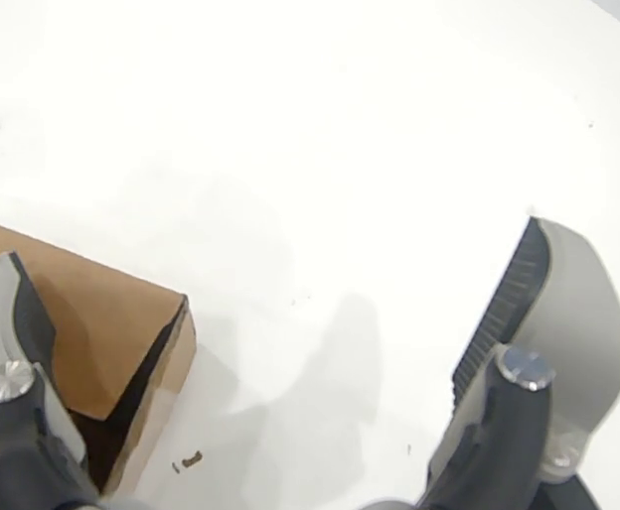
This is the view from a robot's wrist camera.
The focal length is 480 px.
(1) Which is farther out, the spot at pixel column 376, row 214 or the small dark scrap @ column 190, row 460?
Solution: The spot at pixel column 376, row 214
